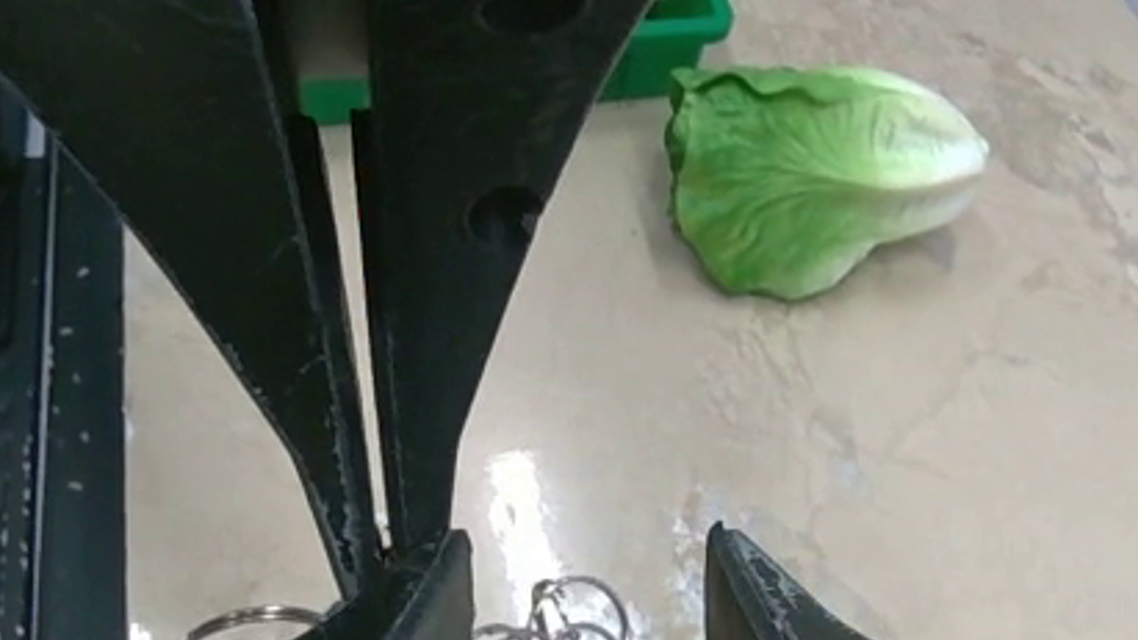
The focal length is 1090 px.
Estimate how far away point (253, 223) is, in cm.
10.7
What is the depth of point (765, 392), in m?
0.574
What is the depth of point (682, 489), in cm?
53.8
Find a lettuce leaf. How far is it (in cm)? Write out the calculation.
Pixel: (823, 178)
Endpoints: (671, 184), (976, 184)
Apparent size = 976 - 671 = 305 px
True size ≈ 16.8 cm
Distance = focal length · true size / apparent size = 1090 · 16.8 / 305 = 60.0 cm
